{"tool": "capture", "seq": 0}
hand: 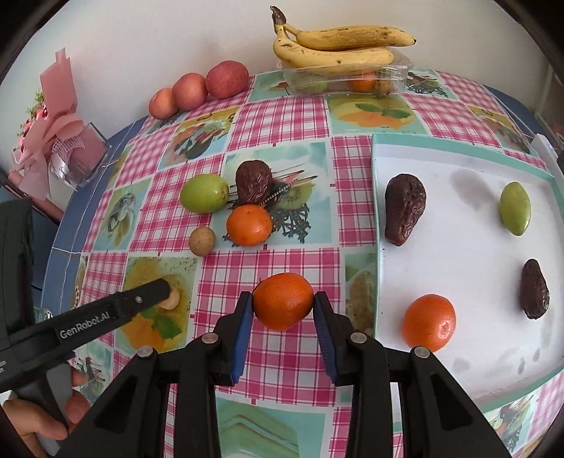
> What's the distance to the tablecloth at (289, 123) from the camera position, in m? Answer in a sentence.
The z-distance from the camera to the tablecloth at (289, 123) is 0.23 m.
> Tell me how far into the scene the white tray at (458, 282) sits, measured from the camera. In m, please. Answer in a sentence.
The image puts the white tray at (458, 282) at a depth of 0.13 m.
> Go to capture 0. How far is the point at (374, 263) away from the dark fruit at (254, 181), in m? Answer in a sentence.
The point at (374, 263) and the dark fruit at (254, 181) are 0.12 m apart.
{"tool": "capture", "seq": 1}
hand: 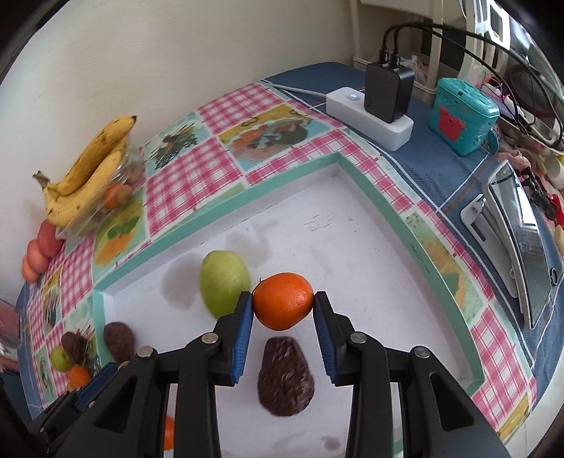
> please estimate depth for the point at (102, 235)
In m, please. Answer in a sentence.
Along the camera's viewing axis, the point at (102, 235) is 0.24 m out.
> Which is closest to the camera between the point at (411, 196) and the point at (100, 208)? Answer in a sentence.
Of the point at (411, 196) and the point at (100, 208), nearest the camera position is the point at (411, 196).
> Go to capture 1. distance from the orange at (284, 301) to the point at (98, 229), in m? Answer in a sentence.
Between the orange at (284, 301) and the point at (98, 229), the distance is 0.33 m.
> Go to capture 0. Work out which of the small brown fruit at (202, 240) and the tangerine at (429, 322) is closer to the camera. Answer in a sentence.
Between the small brown fruit at (202, 240) and the tangerine at (429, 322), the one that comes first in depth is the tangerine.
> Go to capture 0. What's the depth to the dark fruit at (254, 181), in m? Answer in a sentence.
Relative to the camera, the dark fruit at (254, 181) sits at a depth of 0.18 m.
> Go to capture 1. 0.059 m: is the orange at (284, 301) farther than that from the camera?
yes
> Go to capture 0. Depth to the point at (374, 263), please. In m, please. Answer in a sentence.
The distance between the lens and the point at (374, 263) is 0.15 m.
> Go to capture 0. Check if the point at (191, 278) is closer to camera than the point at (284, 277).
no
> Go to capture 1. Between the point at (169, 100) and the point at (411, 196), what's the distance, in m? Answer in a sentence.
Measured point to point, the point at (169, 100) and the point at (411, 196) are 0.41 m apart.
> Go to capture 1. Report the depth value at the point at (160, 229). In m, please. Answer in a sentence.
In camera coordinates, the point at (160, 229) has a depth of 0.21 m.
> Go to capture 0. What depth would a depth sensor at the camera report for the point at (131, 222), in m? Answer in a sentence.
Looking through the camera, the point at (131, 222) is about 0.25 m away.
